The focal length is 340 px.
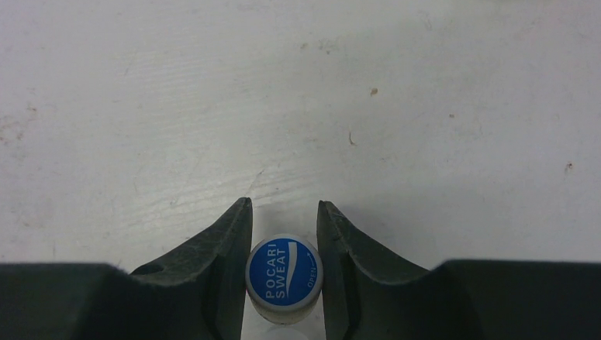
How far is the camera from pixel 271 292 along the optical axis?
0.381 ft

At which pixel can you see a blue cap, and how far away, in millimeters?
(283, 276), 119 millimeters

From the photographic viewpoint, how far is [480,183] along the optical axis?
0.567 feet

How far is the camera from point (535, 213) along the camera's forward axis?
6.70 inches

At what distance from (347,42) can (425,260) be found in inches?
4.81

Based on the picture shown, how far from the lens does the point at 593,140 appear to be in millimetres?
175

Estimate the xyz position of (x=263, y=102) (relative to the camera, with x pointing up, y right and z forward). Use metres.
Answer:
(0.037, -0.020, 0.181)

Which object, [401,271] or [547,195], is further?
[547,195]

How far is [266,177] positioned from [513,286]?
5.80 inches

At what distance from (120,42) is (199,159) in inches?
3.34

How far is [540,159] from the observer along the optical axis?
0.174 metres

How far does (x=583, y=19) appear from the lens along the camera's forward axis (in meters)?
0.185

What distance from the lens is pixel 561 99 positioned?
179 millimetres

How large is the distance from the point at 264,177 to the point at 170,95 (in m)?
0.070

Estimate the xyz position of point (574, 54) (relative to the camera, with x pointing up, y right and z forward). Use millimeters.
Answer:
(62, 148, 182)

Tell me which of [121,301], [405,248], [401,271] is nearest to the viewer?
[121,301]

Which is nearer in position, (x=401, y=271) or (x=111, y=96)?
(x=401, y=271)

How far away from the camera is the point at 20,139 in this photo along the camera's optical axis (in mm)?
181
